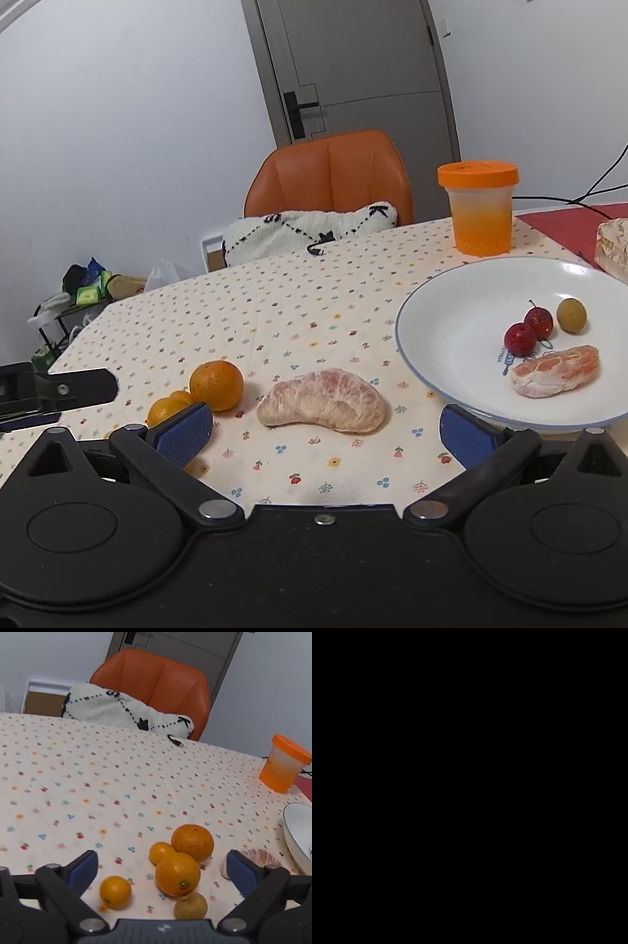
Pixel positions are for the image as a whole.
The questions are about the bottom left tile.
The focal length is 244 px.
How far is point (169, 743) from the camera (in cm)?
49.9
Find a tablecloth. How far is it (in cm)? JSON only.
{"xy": [35, 781], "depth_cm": 26.5}
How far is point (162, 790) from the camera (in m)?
0.342
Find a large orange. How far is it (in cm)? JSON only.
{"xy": [192, 843], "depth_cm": 22.7}
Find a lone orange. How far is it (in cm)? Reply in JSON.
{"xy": [115, 891], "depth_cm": 17.0}
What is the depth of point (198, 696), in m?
0.861
